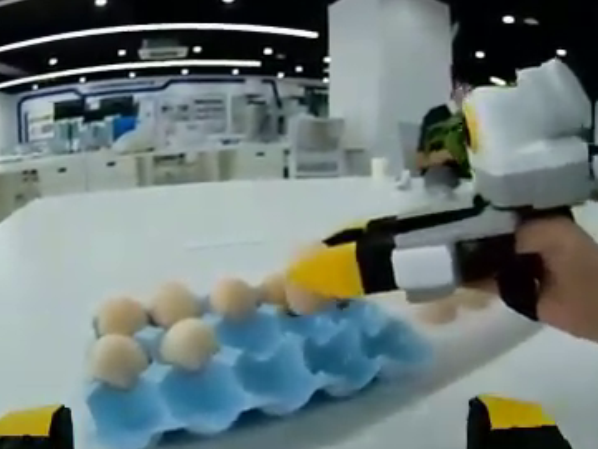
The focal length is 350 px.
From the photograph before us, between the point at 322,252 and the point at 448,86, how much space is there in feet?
13.531

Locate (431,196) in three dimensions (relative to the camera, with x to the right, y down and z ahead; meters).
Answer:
(0.405, -0.088, 1.020)

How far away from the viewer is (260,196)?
35.65 inches

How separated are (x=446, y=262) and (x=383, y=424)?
121 mm

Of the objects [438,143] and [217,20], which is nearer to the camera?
[438,143]

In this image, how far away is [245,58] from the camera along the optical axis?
19.265ft

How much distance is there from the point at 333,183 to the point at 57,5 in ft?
15.462

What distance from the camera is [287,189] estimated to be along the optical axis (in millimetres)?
1016

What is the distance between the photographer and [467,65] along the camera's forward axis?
14.420 feet

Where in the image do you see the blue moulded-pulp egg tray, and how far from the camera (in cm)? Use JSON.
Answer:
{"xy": [247, 370], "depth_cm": 21.0}

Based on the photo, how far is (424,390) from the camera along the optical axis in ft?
0.779

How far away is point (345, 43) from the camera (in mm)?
3751

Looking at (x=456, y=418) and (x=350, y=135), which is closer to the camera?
(x=456, y=418)

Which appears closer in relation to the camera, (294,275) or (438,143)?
(294,275)

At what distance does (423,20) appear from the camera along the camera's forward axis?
10.805 feet

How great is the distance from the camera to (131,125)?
324.7 cm

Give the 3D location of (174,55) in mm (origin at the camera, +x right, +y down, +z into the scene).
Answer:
(-2133, -3049, 5486)

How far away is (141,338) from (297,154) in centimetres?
284.8
